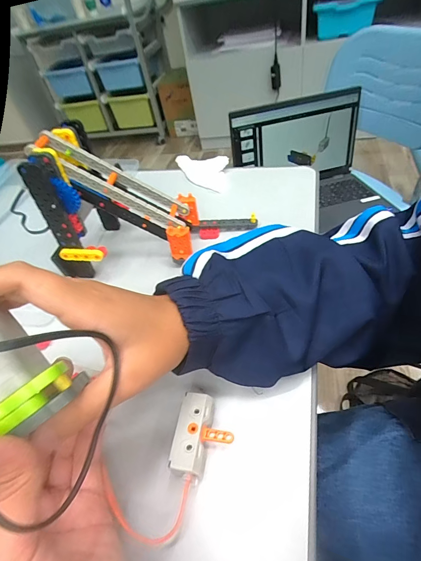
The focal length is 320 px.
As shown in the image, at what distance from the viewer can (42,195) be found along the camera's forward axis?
0.31m

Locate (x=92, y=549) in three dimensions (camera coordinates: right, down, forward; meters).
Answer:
(-0.060, 0.137, 0.163)

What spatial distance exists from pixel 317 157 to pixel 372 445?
782 millimetres

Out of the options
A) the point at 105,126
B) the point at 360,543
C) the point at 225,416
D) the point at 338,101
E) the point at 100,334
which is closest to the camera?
the point at 100,334

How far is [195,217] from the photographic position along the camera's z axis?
0.41 m

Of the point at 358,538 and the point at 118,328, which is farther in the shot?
the point at 358,538

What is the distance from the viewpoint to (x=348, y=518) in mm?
318

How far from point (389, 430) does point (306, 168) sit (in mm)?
362

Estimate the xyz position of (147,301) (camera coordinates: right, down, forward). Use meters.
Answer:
(-0.041, 0.014, 0.212)

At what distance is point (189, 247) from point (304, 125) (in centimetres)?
66.1

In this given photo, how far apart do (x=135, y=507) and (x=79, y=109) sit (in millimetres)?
2385

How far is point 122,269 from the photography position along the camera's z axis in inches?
15.93

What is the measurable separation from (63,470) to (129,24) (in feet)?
7.09

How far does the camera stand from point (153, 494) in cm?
23.1

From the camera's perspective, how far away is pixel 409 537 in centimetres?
29.9

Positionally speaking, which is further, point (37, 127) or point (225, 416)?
point (37, 127)

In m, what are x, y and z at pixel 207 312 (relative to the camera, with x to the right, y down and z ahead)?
(-0.002, 0.022, 0.222)

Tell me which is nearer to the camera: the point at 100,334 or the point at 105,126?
the point at 100,334

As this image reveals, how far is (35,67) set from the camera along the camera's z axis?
1949mm

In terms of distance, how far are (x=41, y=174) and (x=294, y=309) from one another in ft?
0.85

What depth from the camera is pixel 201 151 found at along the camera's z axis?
198.2 centimetres

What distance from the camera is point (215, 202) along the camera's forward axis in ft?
1.63

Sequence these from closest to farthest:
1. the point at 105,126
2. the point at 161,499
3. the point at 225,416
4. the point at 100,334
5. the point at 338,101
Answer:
the point at 100,334 < the point at 161,499 < the point at 225,416 < the point at 338,101 < the point at 105,126
